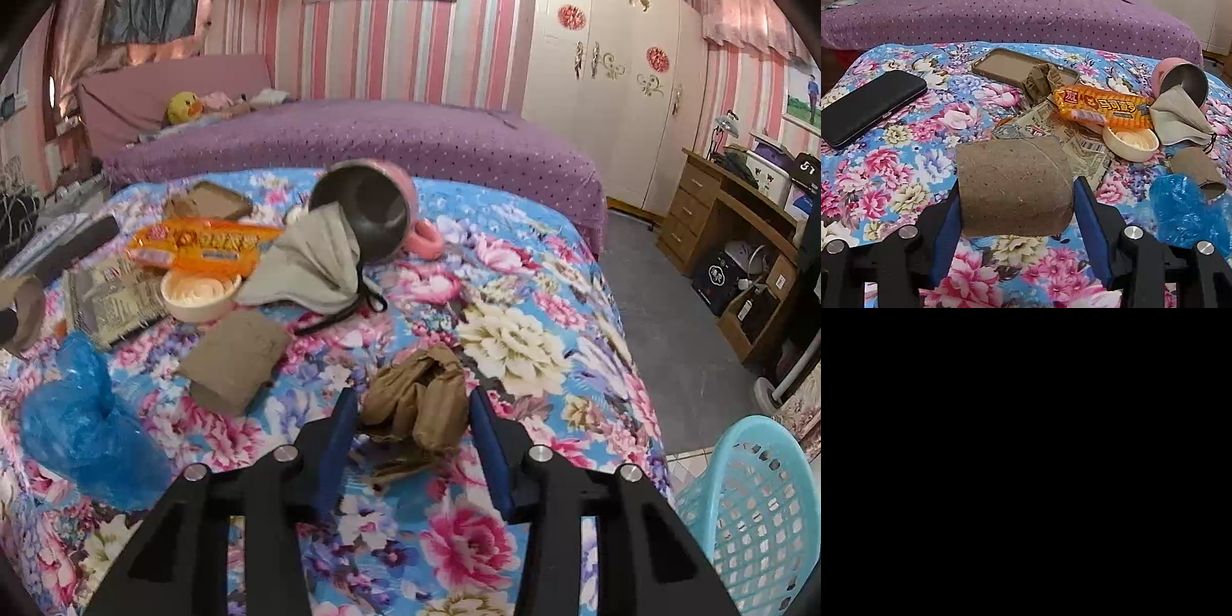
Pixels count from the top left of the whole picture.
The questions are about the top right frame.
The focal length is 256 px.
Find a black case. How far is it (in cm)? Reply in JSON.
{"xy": [871, 108], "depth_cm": 26.4}
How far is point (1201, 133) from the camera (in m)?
0.240
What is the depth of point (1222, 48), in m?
2.098
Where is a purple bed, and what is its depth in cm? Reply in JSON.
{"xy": [999, 11], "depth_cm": 91.2}
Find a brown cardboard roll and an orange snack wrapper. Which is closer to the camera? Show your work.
Brown cardboard roll: at (1016, 172), depth ≈ 11.2 cm
Orange snack wrapper: at (1102, 106), depth ≈ 26.6 cm
Compare the depths: 11.2 < 26.6
Answer: brown cardboard roll
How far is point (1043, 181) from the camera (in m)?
0.112
